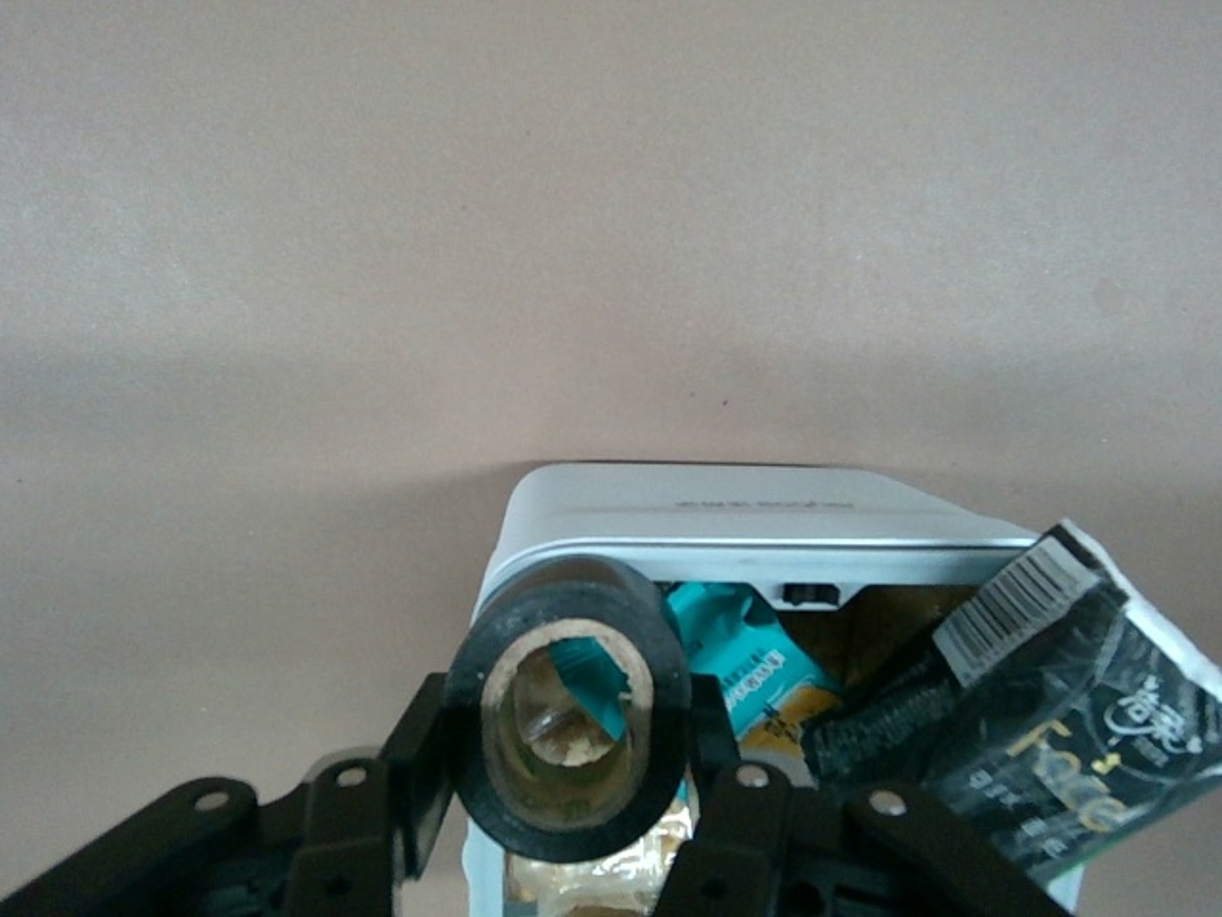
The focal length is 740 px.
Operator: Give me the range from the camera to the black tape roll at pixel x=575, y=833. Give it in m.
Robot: 0.137 m
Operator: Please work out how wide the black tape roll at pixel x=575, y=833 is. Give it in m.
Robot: 0.043 m
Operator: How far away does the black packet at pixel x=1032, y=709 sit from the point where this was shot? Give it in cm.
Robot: 12.9 cm
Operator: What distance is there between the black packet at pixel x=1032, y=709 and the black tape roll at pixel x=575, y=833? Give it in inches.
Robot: 3.3 in
